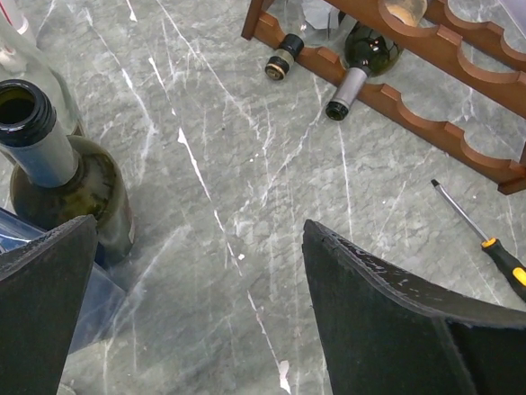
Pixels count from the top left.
If the robot picked up the wine rack at (524, 89) and carried it to the bottle at (66, 183), would that object end up farther from the camera or closer to it than where it started?
Answer:
Closer.
Which horizontal direction does the wine rack at (524, 89) take toward the bottle at (66, 183) in this image, right or left?
Answer:
Left.
To get to the bottle at (66, 183), does the wine rack at (524, 89) need to travel up or down in the frame?
Answer:
Down.
